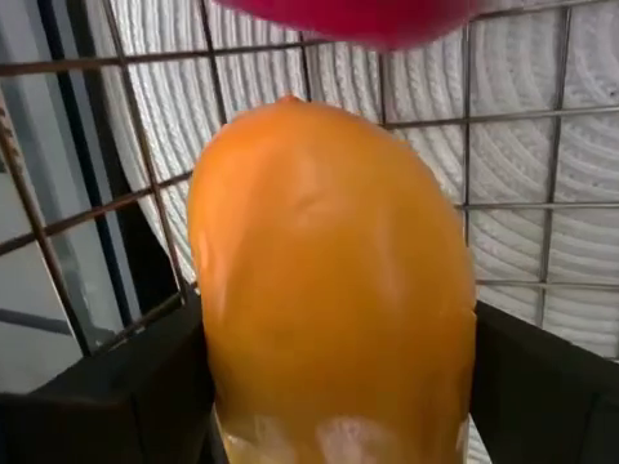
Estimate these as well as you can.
**At what distance from the camera does the surface at <537, 72> appear (cm)?**
12.1 cm.

**In terms of distance from the camera, by what margin does the surface at <114, 172> exceed the yellow-orange fruit @ <333, 284> (cm)?**
9.5 cm.

**In this photo, does the surface at <408, 422> lie less than 20 cm from the point the shot was taken from?**
Yes.

**Between the surface at <350, 87> and the surface at <369, 286>, what's closest to the camera?**
The surface at <369, 286>.

**Say the depth of the surface at <10, 369>. Report lengths in cm.**
180.3 cm.

**depth from camera for the surface at <352, 313>
Report lengths in cm.**
7.3 cm.

**Say how far the yellow-orange fruit @ <333, 284> is from the surface at <114, 172>. Report lengths in cm.**
13.1 cm.

